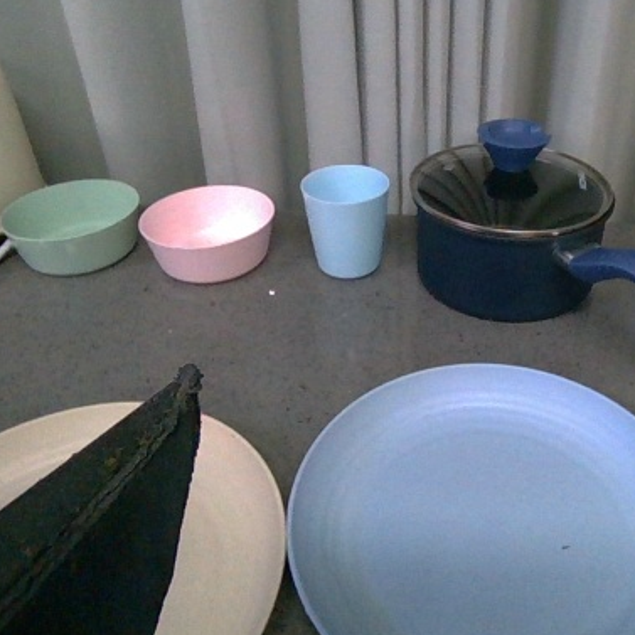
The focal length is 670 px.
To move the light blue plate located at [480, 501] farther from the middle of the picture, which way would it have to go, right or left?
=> right
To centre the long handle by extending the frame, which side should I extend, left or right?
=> right
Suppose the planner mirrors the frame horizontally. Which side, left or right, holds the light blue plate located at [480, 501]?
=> left
